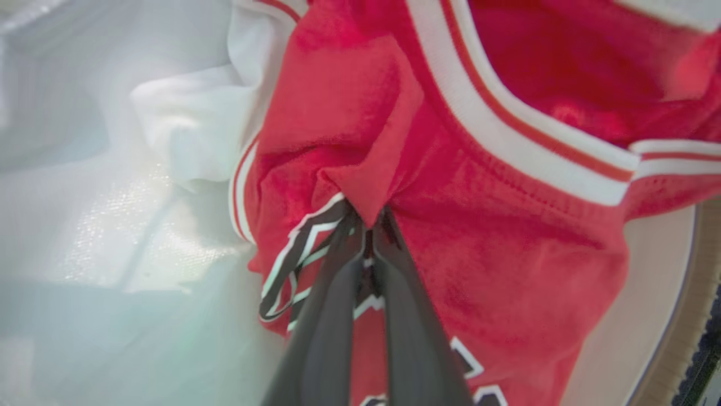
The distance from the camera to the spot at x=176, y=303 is 13 cm.
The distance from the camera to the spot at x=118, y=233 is 12 cm.
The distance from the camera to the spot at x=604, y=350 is 13 cm.
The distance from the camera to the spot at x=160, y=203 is 13 cm.
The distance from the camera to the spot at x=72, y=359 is 11 cm.
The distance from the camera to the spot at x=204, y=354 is 13 cm.
